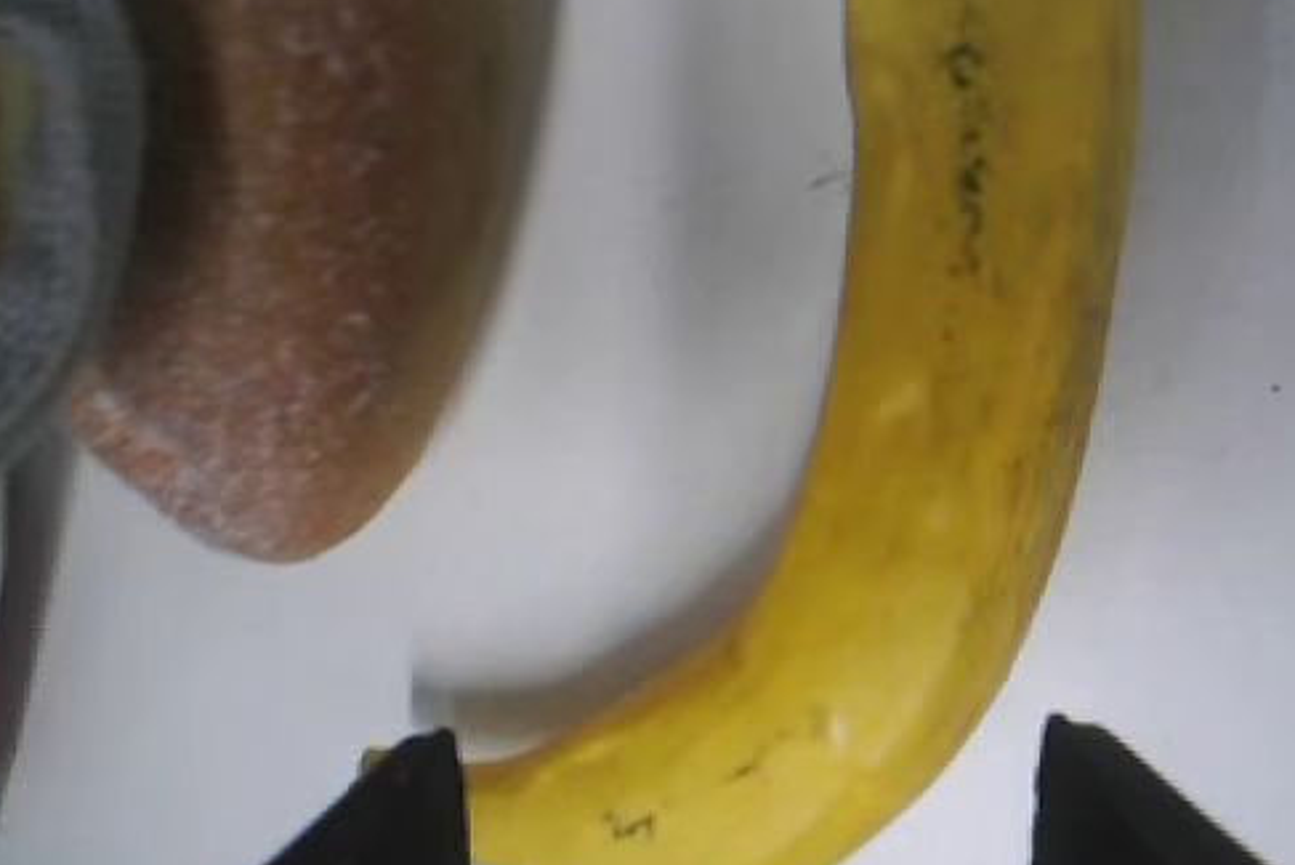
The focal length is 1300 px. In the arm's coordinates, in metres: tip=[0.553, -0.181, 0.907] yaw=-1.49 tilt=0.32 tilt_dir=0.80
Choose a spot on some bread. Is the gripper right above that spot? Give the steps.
Bread: pixel (304, 254)
Going straight down, the gripper lands at: (872, 569)
Error right in the picture ≈ -0.081 m
Error up in the picture ≈ 0.055 m
Picture right, in the arm's axes = (cos(yaw), sin(yaw)) = (cos(-1.49), sin(-1.49)) = (0.081, -0.997)
Picture up, in the arm's axes = (-sin(yaw), cos(yaw)) = (0.997, 0.081)
Move = error right * picture right + error up * picture up = -0.081 * (0.081, -0.997) + 0.055 * (0.997, 0.081) = (0.048, 0.085) m
New position = tip + move = (0.553, -0.181) + (0.048, 0.085) = (0.601, -0.096) m
Distance to move = sqrt(0.048^2 + 0.085^2) = 0.098 m
Lined up (within 0.02 m)? 0.098 >= 0.02, so no
